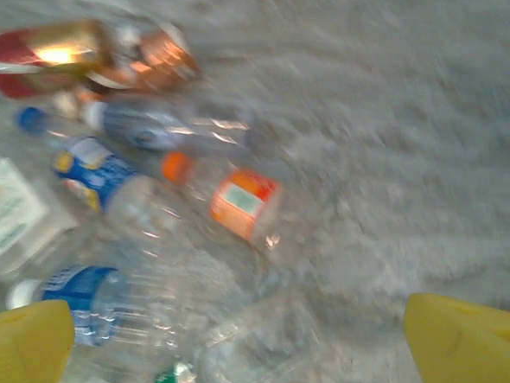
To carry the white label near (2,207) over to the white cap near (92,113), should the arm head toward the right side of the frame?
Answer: yes
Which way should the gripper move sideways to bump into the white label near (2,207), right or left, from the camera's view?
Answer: left
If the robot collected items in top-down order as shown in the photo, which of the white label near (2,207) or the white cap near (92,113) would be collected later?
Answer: the white label
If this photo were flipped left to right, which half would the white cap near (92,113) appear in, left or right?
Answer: right
